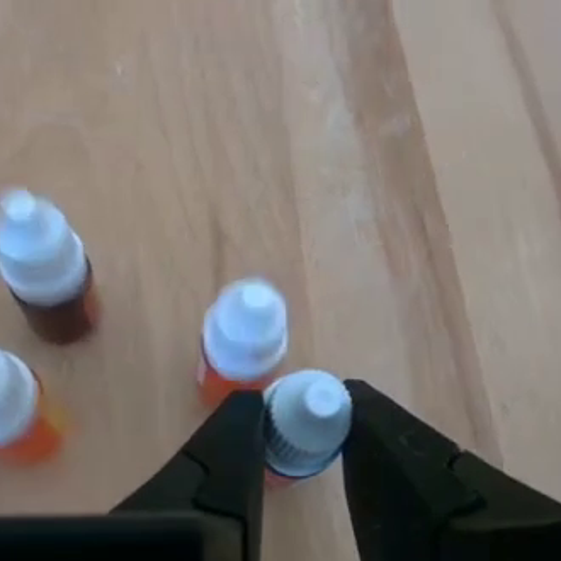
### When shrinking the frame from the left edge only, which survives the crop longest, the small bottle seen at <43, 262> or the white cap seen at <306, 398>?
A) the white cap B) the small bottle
A)

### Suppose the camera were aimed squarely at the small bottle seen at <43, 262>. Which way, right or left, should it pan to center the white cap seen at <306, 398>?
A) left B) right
B)

